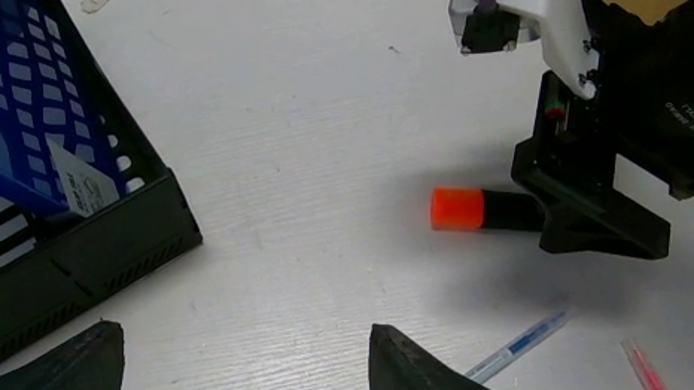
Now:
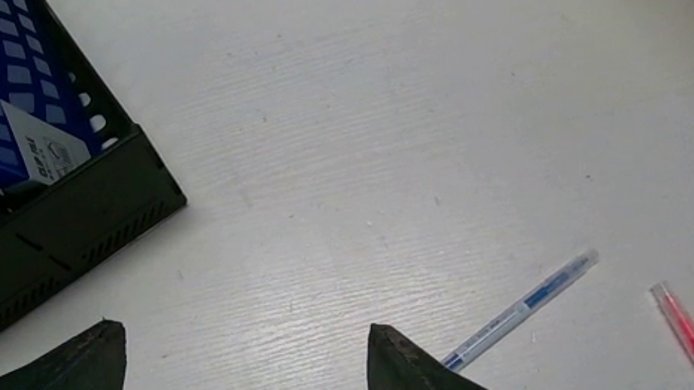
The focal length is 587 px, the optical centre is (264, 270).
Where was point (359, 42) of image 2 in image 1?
[366, 106]
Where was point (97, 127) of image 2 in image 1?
[123, 167]
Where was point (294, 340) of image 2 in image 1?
[296, 372]
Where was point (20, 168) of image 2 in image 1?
[57, 199]
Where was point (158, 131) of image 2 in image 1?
[179, 174]
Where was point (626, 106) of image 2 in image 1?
hidden
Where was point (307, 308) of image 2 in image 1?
[309, 344]
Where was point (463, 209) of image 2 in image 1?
[455, 261]
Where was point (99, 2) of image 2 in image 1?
[130, 54]
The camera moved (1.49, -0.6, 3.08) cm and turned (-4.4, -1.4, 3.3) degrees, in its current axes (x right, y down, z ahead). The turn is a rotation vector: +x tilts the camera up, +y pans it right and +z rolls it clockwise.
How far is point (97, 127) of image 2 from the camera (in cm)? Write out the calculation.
Same point in image 1: (123, 167)
Lens distortion: small
Corrected for the turn = (123, 167) rotated by (4.4, 1.4, -3.3) degrees = (129, 129)
Disparity in x = 129 − 97 = 32 px
Pixels from centre = 129 − 264 = -135 px
Depth = (focal length × move right − pixels from centre × move ahead) ÷ disparity = (587 × 1.49 − (-135) × 3.08) ÷ 32 = (874.63 − (-415.8)) ÷ 32 = 1290.43 ÷ 32 = 40.3 cm
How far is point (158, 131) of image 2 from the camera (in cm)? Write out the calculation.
Same point in image 1: (179, 174)
Lens distortion: small
Corrected for the turn = (179, 174) rotated by (4.4, 1.4, -3.3) degrees = (186, 132)
Disparity in x = 186 − 158 = 28 px
Pixels from centre = 186 − 264 = -78 px
Depth = (focal length × move right − pixels from centre × move ahead) ÷ disparity = (587 × 1.49 − (-78) × 3.08) ÷ 28 = (874.63 − (-240.24)) ÷ 28 = 1114.87 ÷ 28 = 39.8 cm
